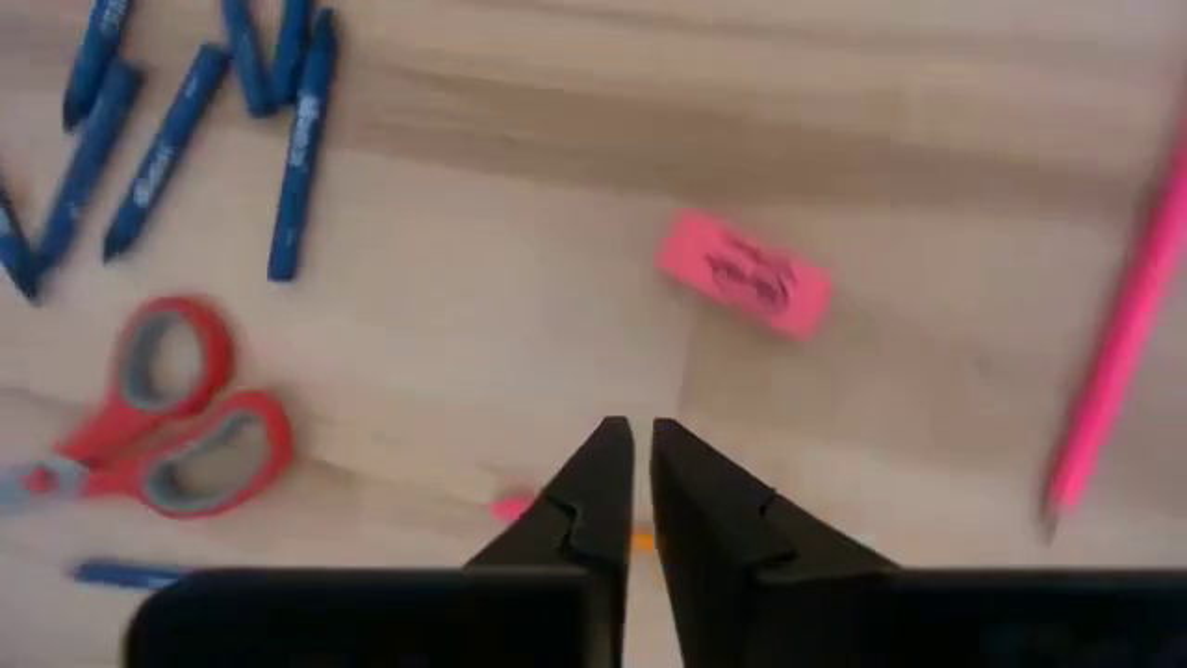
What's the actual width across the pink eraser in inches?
Approximately 0.7 in.
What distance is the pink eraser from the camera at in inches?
It's roughly 7.1 in from the lens.
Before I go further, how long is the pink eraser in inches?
Approximately 2.0 in.
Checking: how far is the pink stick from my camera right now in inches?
Somewhere near 6.5 in.
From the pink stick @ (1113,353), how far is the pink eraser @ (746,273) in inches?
They're about 4.0 in apart.
